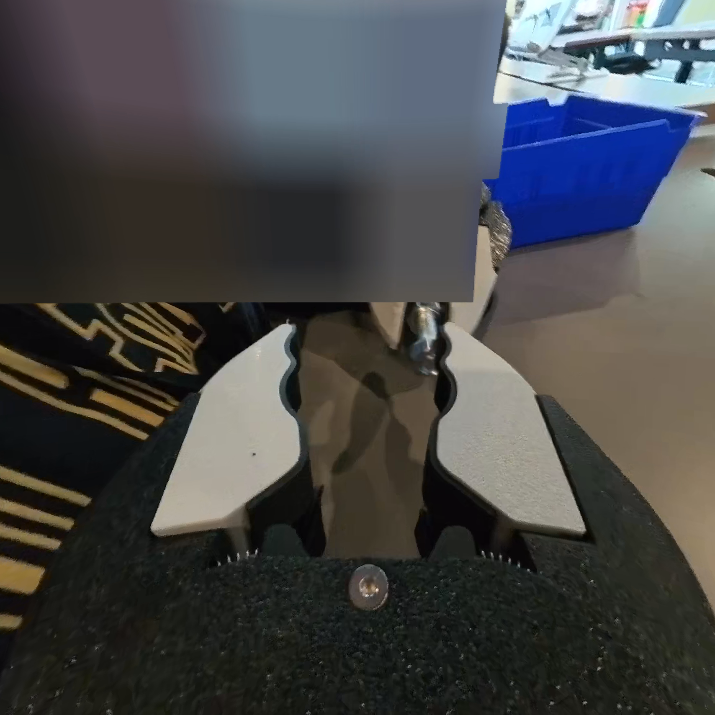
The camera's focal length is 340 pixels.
[INFO] front-most of point [594, 61], the bolt at [423, 346]: the bolt at [423, 346]
[INFO] camera-to-point [564, 347] distance: 253 millimetres
[INFO] line length the bolt at [423, 346] to point [446, 384]: 49 millimetres
[INFO] camera depth of point [446, 384]: 96 millimetres
[INFO] point [705, 274] distance from lens: 289 millimetres
[INFO] depth at point [157, 503]: 65 millimetres
